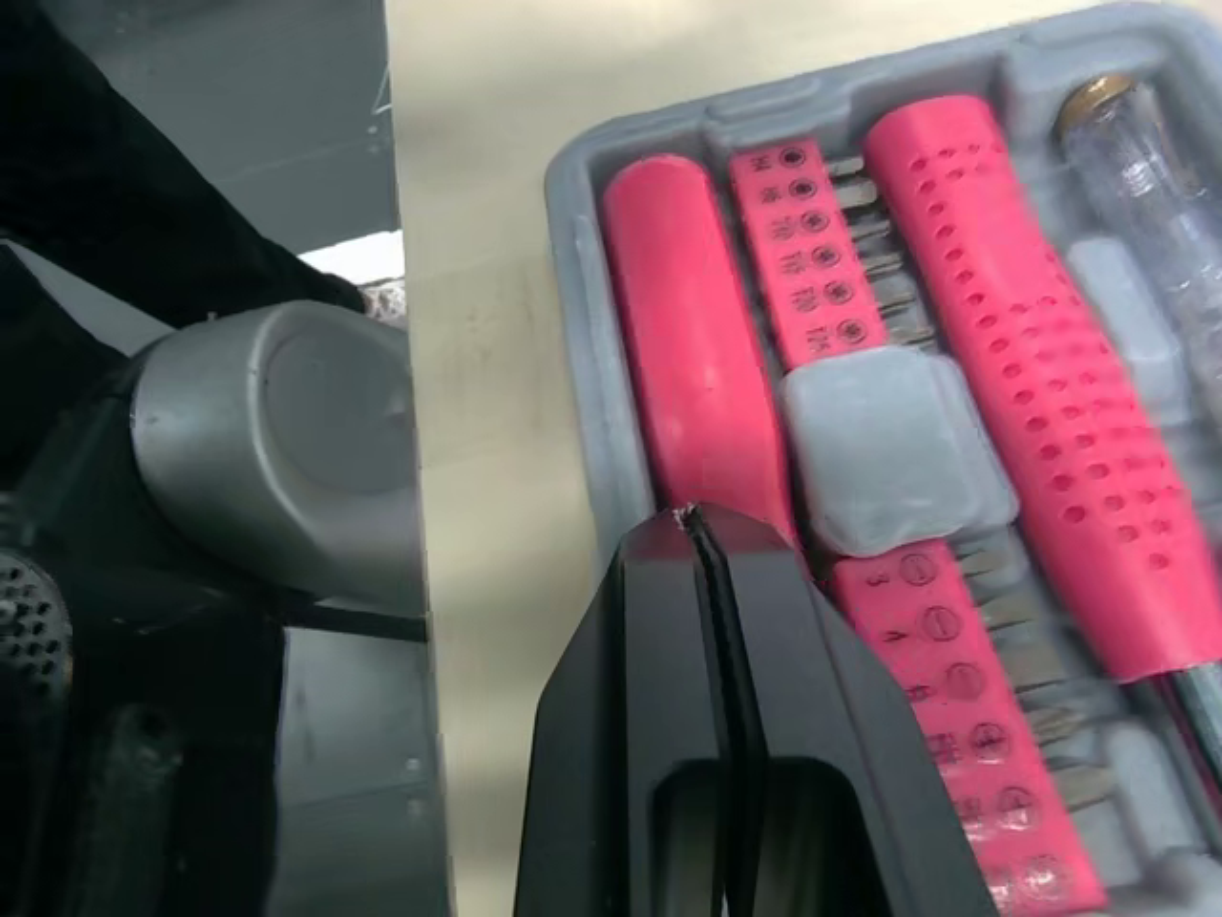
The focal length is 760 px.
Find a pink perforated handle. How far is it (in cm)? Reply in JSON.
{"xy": [1104, 511], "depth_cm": 10.5}
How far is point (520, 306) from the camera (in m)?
0.149
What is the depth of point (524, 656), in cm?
12.1
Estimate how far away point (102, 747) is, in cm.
15.9
